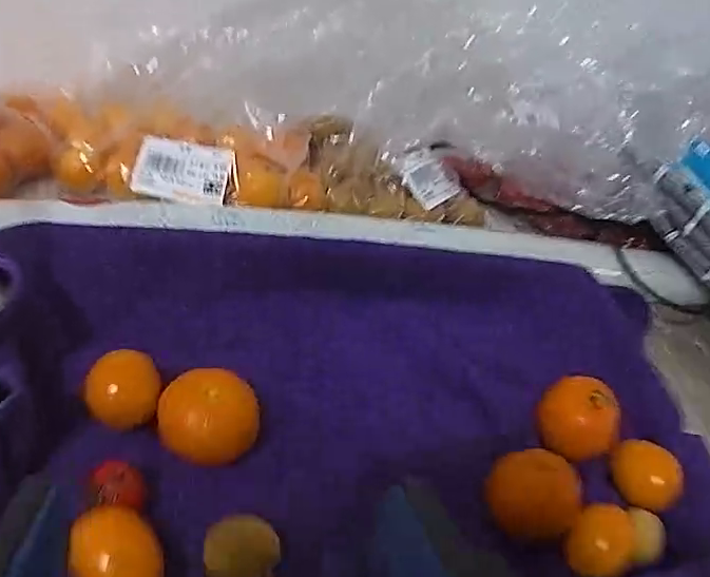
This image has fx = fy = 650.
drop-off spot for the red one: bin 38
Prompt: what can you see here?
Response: loose orange fruits, a small red one and a couple of dull yellowish ones on a purple cloth, with clear plastic bags of produce and white labels behind.

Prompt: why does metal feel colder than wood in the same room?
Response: metal conducts heat away from your hand faster than wood does.

Prompt: What is the distance between the camera and the spot at pixel column 481, row 29? (in inches) Round it. Just the number.
Response: 17

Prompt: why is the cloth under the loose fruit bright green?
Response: it's not green, it's purple

Prompt: Determine the distance from the purple towel seen at column 344, row 320 to the spot at pixel column 17, row 364. (in inches) Round it. Just the number.
Response: 7

Prompt: what depth is the purple towel seen at column 344, row 320 at
(in inches) Round it. Just the number.
Response: 13

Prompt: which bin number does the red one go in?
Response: bin 38

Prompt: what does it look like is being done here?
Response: sorting or picking up fruit

